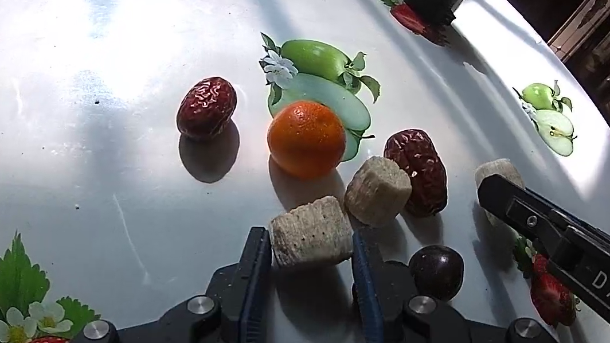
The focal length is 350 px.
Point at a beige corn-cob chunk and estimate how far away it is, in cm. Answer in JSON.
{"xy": [378, 192], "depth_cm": 14.0}
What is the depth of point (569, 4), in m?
1.760
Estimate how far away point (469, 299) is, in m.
0.148
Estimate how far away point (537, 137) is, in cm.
27.7
